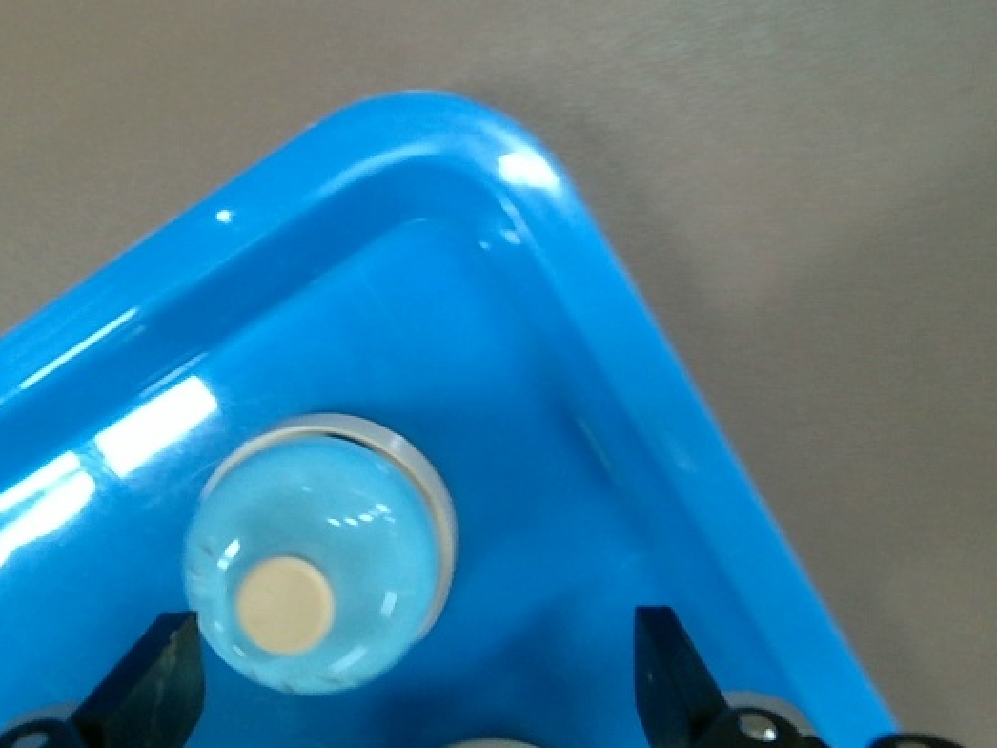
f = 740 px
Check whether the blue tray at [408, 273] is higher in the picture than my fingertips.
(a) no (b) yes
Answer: b
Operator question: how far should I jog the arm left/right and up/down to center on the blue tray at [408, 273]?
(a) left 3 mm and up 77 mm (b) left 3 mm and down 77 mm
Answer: a
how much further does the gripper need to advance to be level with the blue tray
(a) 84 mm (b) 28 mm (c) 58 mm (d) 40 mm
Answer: b
